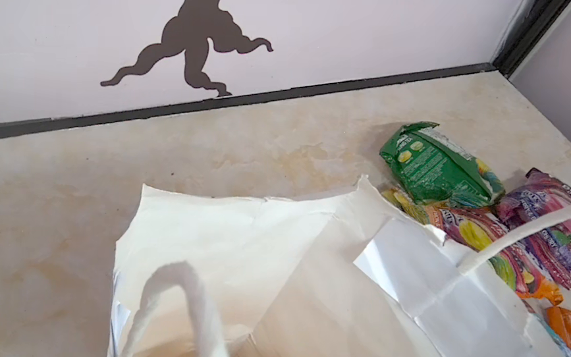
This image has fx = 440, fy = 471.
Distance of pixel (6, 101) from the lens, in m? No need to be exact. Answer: About 0.50 m.
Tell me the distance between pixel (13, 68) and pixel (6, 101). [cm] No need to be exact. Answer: About 4 cm apart.
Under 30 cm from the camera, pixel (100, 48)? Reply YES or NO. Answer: NO.
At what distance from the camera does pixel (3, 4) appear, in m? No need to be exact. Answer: Its depth is about 0.43 m.
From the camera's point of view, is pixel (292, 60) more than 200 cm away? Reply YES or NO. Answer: NO.
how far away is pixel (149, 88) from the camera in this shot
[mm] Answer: Roughly 596 mm.
